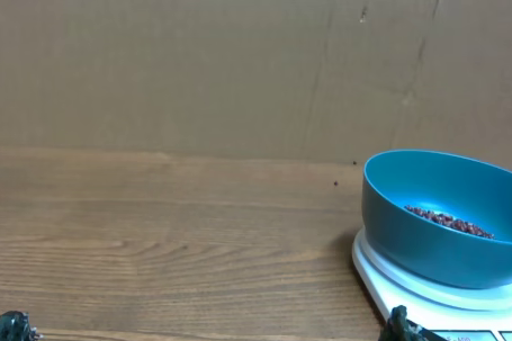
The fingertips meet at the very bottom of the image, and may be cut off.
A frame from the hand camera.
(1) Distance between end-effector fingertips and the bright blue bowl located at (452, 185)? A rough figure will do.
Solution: 0.40 meters
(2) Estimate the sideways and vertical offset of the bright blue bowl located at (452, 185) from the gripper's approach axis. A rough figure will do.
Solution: right by 0.26 meters, then down by 0.08 meters
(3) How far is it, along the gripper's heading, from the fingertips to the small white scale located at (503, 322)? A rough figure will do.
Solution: 0.15 meters
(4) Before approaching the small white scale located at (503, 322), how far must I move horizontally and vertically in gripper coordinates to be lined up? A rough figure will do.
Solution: right by 0.24 meters, then down by 0.14 meters
